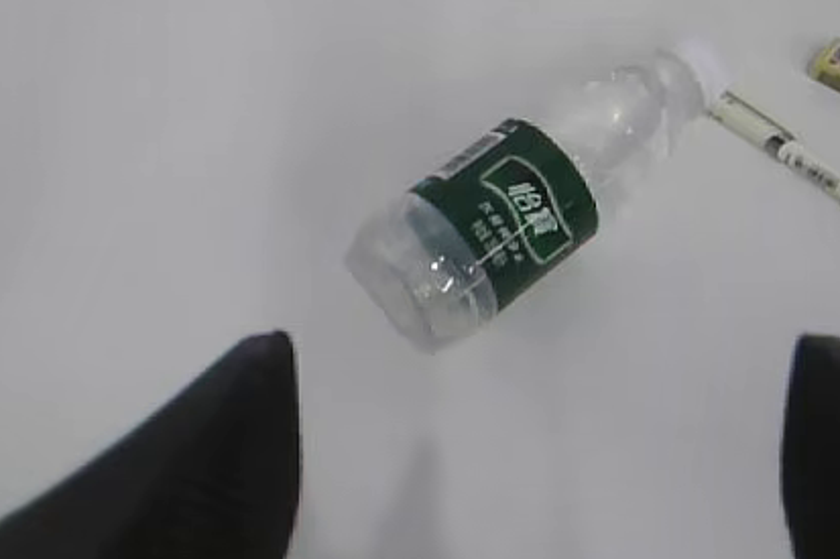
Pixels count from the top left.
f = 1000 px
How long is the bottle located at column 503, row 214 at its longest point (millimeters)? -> 180 millimeters
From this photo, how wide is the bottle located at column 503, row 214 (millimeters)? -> 55 millimeters
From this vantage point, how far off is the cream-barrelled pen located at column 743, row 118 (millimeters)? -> 455 millimeters
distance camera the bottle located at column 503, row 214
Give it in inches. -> 14.5 inches
